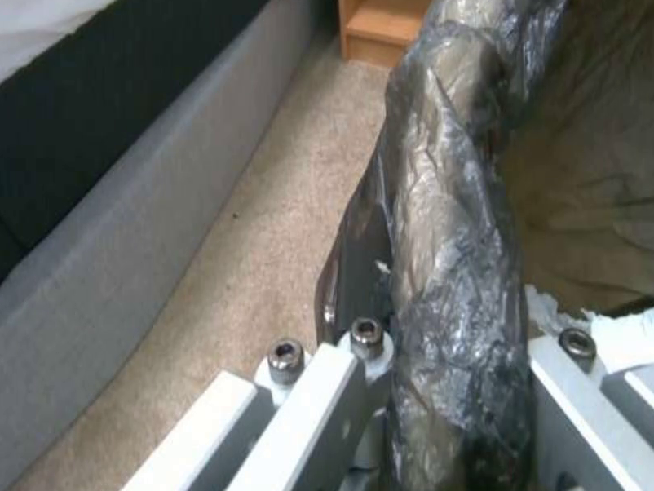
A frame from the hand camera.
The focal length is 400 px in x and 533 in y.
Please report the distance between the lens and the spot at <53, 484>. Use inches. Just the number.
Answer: 21.1
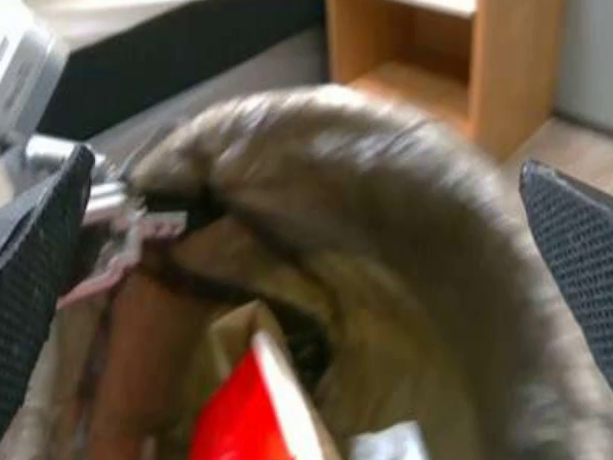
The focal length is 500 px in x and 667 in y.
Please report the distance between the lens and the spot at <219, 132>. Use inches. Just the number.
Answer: 10.1
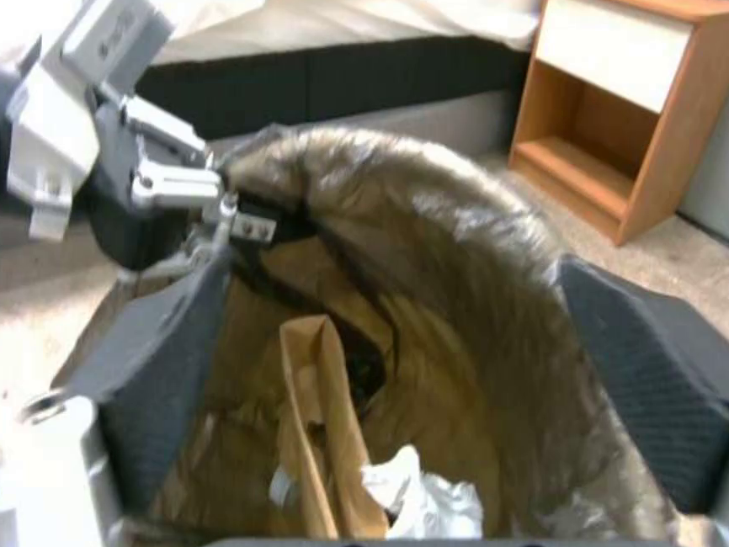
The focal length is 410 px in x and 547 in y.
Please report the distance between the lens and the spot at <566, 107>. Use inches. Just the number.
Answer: 52.5
